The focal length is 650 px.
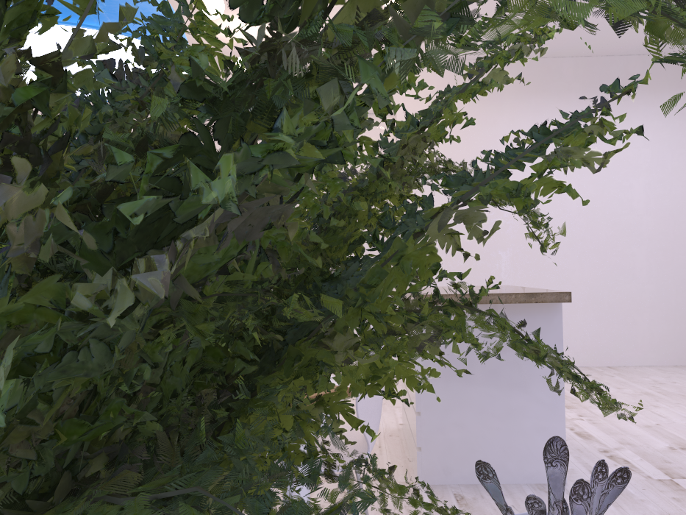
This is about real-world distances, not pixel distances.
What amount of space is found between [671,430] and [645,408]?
0.60 metres

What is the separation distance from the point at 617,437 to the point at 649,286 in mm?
2943

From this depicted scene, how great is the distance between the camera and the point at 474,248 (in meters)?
6.18

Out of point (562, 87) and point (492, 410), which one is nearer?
point (492, 410)

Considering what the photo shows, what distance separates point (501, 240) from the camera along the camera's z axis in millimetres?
6172

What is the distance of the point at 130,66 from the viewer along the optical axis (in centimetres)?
170

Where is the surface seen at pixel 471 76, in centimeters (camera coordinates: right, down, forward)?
(6, -8, 30)

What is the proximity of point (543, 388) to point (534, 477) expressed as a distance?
391 mm

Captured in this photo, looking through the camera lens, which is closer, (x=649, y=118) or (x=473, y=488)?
(x=473, y=488)

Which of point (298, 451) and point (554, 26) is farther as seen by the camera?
point (554, 26)

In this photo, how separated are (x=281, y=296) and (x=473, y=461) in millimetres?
2849

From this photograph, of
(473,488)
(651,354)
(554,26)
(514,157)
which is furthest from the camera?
(651,354)

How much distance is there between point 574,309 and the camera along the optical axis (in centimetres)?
614

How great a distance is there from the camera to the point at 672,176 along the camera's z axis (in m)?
6.14

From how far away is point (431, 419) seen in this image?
2.89 metres

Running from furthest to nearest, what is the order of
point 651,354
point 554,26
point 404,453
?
point 651,354, point 404,453, point 554,26

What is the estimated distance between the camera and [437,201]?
20.3ft

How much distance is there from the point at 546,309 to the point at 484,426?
582 mm

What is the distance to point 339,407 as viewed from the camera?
23 cm

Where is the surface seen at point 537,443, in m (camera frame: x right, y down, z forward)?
(0.86, 0.82, 2.87)

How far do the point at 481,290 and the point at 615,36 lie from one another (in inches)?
243

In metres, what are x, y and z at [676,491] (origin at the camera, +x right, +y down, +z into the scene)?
(1.39, 0.98, 2.74)

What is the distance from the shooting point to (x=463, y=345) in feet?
9.47
